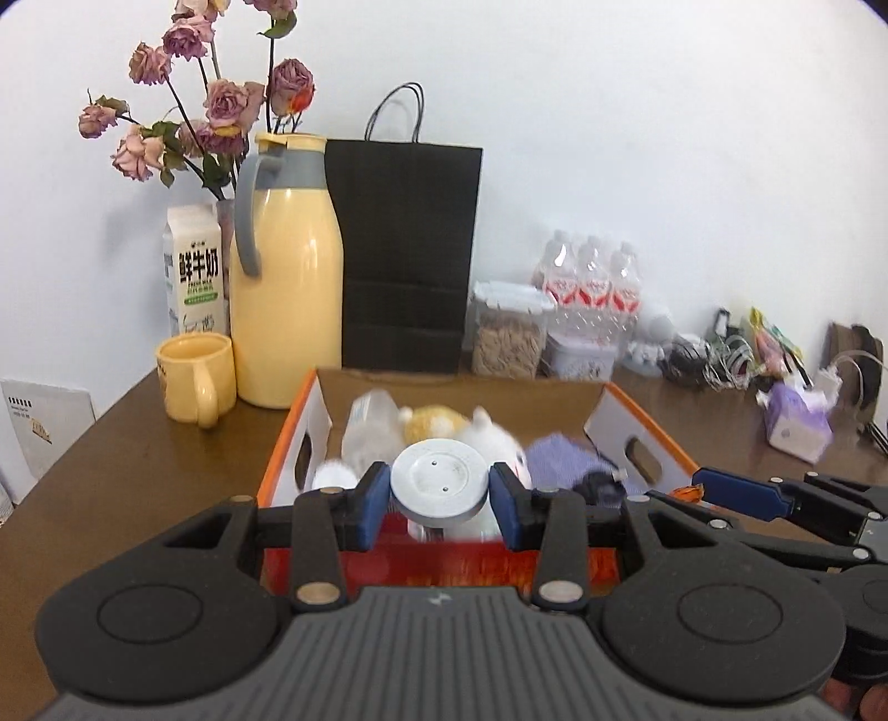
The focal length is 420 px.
For a robot that picked up the white round lid, which way would it carry it to reach the box near 289,438, left or right in the frame? Answer: left
Is the white round lid too wide to grasp if the fingers open to 20mm? Yes or no? Answer: yes
Relative to where the box near 289,438 is, is the white round lid closer to the lens or farther from it? Answer: closer
